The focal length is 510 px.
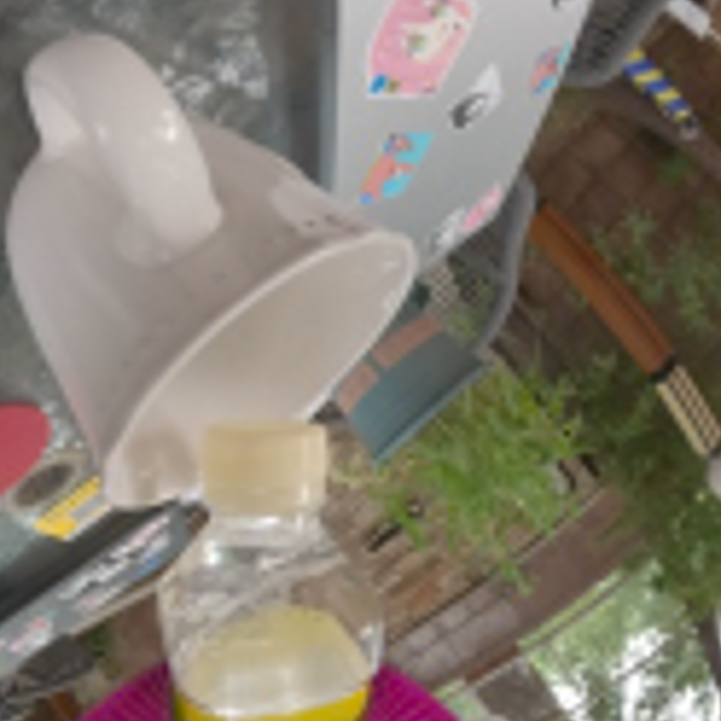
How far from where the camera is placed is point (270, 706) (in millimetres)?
82

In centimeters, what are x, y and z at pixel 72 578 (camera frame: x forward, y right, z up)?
(38.5, -26.5, -19.7)

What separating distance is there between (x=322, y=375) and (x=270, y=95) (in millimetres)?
115

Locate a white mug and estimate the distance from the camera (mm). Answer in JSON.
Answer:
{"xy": [264, 375], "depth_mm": 164}

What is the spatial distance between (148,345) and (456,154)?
10.21 inches

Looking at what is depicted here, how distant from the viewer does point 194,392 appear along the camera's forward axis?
152mm

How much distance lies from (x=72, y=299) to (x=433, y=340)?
383mm

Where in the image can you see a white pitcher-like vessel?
(113, 159)

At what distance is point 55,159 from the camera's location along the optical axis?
112 mm

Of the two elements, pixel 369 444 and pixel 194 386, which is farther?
pixel 369 444

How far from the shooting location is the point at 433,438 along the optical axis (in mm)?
444

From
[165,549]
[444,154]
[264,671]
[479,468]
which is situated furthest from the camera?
[165,549]

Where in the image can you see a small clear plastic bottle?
[270, 694]

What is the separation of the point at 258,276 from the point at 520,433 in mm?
397

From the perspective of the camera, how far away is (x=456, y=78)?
0.733 feet

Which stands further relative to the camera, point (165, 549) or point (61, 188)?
point (165, 549)

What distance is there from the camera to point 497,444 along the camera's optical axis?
0.445 meters

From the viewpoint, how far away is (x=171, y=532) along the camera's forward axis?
51.5 centimetres

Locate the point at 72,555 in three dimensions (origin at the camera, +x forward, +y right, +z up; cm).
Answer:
(38.6, -26.1, -17.3)

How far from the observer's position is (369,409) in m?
0.456
